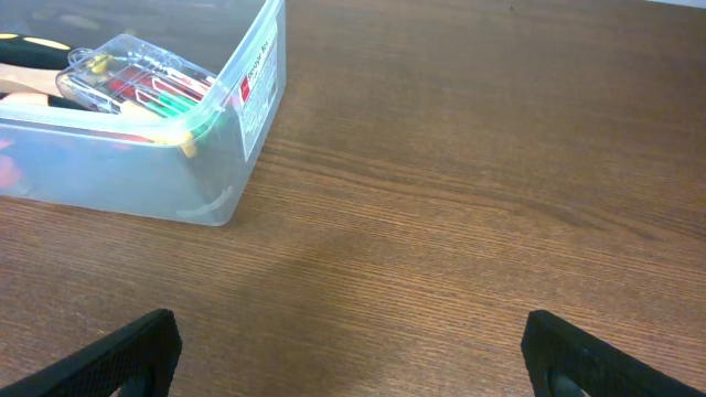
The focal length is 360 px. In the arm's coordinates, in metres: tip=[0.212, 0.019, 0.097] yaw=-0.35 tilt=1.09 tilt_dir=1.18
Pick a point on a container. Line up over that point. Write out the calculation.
Container: pixel (70, 165)
Where the gripper would land: below the image
Error right in the image ≈ -0.154 m
Error up in the image ≈ 0.104 m
Image right, in the arm's axes = (cos(yaw), sin(yaw)) = (cos(-0.35), sin(-0.35)) = (0.939, -0.343)
Image up, in the arm's axes = (-sin(yaw), cos(yaw)) = (0.343, 0.939)
Move = error right × image right + error up × image up = -0.154 × (0.939, -0.343) + 0.104 × (0.343, 0.939) = (-0.109, 0.150) m
Goal = tip + move = (0.212, 0.019) + (-0.109, 0.150) = (0.103, 0.169) m
Length of the move = √((-0.109)² + 0.150²) = 0.185 m
Lined up to begin with (within 0.02 m)? 0.185 ≥ 0.02, so no
